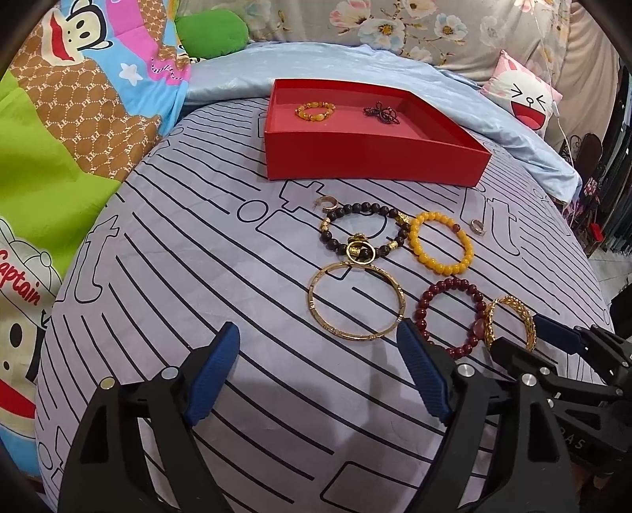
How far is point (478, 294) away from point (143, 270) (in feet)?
0.819

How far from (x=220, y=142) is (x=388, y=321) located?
271mm

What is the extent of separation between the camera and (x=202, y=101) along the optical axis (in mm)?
347

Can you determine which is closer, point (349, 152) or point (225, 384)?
point (225, 384)

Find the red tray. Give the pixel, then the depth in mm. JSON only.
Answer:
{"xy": [375, 156], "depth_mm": 201}

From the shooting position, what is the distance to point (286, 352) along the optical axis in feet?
0.417

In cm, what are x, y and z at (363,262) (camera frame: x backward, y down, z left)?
(-16.7, 0.4, -3.3)

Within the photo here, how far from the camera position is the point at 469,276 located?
0.166 metres

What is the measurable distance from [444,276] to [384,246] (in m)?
0.053

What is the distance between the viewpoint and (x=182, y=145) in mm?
255

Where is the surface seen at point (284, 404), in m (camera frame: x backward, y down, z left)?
(-0.109, 0.077, 0.017)

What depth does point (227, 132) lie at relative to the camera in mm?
278

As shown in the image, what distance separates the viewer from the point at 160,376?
0.064m

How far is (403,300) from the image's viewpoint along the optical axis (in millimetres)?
149

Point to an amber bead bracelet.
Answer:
(315, 111)

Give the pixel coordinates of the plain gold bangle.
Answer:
[356,302]

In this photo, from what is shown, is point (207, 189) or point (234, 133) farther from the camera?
point (234, 133)

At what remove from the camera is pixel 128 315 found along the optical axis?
0.412ft

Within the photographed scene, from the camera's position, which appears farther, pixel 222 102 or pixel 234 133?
pixel 222 102

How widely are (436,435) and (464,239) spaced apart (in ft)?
0.517
